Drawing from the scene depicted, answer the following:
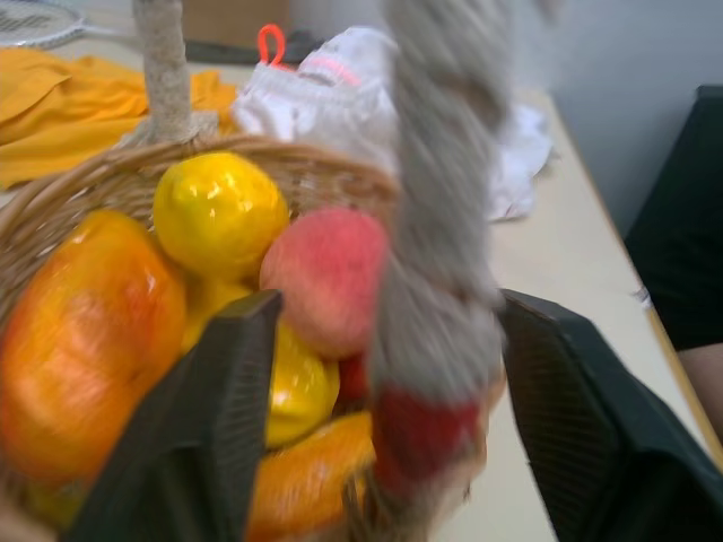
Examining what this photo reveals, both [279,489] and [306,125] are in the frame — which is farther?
[306,125]

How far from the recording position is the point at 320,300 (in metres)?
0.165

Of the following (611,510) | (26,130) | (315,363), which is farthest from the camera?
(26,130)

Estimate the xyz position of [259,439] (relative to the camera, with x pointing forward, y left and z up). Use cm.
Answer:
(7.6, 1.6, -2.9)

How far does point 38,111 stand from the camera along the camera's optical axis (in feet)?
1.145

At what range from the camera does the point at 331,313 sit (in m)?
0.165

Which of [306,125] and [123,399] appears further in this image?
[306,125]

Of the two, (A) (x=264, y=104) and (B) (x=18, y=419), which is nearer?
(B) (x=18, y=419)

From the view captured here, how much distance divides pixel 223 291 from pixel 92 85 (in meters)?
0.314

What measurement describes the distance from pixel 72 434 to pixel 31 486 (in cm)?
2.6

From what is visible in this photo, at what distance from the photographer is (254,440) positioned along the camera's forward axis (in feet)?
0.242

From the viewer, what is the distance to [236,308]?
8.5 centimetres

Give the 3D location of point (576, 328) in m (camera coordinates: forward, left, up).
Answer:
(0.072, -0.036, -0.010)

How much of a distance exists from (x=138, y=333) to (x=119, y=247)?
0.116ft

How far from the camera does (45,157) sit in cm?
32.8

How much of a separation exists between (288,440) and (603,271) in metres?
0.310

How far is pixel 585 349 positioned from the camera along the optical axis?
6.8 centimetres

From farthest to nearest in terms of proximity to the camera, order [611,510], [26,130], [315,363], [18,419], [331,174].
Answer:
[26,130] > [331,174] > [315,363] > [18,419] > [611,510]

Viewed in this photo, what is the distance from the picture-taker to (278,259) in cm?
17.1

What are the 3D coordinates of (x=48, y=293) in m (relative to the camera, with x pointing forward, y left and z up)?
(0.151, 0.105, -0.008)

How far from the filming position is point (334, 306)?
0.165 m

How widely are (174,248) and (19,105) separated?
10.89 inches

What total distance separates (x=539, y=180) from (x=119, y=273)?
0.422 meters
